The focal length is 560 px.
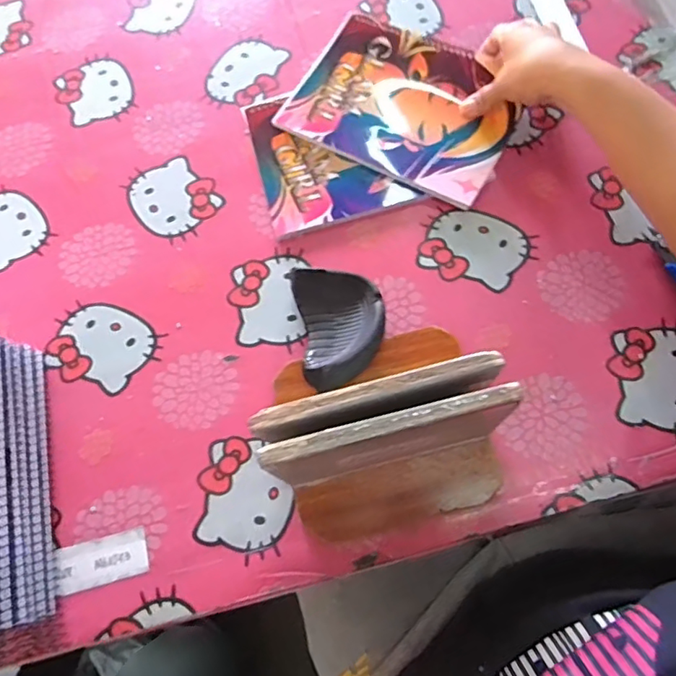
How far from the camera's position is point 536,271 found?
1.471ft

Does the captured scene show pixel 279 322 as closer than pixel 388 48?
Yes

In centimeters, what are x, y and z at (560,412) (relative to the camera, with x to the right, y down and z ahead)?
(16.6, 5.6, 41.0)

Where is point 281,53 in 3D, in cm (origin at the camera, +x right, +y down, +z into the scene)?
(-5.7, -28.5, 55.3)

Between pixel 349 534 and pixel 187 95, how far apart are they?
43.6cm

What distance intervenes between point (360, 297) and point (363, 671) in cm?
31.5

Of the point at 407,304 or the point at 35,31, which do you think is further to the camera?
the point at 35,31

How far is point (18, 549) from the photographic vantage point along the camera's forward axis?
377mm

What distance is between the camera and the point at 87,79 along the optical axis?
0.567m

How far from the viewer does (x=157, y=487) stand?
423mm

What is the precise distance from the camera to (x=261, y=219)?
1.608 feet

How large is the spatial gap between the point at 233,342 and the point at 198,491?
0.386 feet

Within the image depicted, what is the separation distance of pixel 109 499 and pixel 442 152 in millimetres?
391

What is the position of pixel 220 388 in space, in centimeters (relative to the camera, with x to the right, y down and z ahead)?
(-9.3, 4.0, 44.3)

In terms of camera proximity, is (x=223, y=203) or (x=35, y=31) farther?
(x=35, y=31)

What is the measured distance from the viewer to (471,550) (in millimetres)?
488

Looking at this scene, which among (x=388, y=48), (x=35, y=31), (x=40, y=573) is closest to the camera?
(x=40, y=573)

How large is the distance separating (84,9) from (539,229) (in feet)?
1.743

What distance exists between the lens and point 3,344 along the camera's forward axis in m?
0.420

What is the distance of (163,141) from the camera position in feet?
1.739

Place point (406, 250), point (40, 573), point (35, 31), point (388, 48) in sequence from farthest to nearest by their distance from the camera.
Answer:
1. point (35, 31)
2. point (388, 48)
3. point (406, 250)
4. point (40, 573)

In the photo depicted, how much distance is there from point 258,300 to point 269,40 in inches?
11.31

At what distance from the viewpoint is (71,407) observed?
1.475 ft
